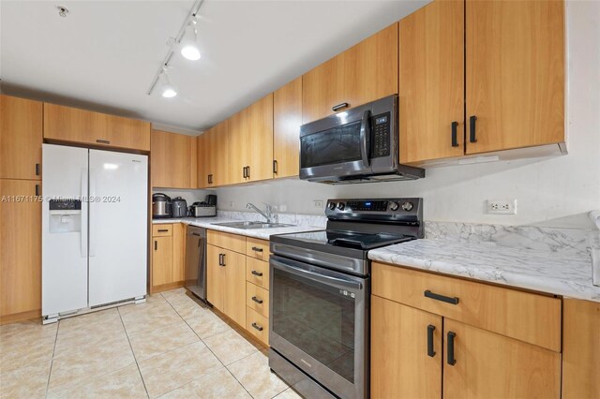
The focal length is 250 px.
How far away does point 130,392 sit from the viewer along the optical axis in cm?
155

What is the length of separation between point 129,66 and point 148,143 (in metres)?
1.16

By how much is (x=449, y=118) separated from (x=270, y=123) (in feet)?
4.89

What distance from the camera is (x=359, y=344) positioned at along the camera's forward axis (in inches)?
47.8

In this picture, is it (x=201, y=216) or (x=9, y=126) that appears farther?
(x=201, y=216)

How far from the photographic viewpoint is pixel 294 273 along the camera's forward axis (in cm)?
155

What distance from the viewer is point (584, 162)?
1.16 metres

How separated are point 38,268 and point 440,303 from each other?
349 cm

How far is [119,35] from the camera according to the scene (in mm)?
1754

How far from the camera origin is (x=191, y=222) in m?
3.13

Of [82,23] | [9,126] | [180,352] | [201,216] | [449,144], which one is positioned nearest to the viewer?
[449,144]

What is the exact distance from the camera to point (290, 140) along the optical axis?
2092 mm

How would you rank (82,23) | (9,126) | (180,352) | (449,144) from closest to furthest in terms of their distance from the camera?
(449,144), (82,23), (180,352), (9,126)

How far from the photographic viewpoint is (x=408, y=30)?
1362 mm

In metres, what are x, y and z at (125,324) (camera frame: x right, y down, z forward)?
(-1.68, 1.20, 2.44)

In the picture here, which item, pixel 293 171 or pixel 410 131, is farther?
pixel 293 171

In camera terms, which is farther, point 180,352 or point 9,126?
point 9,126

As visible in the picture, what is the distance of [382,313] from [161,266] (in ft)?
9.86

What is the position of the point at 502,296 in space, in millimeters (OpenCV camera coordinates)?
(683, 326, 856)

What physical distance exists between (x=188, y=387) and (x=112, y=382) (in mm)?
513

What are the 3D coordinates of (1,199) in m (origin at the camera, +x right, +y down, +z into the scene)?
(-2.79, 0.00, 2.38)

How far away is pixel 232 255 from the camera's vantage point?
2.28m

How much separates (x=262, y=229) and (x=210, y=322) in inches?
44.2
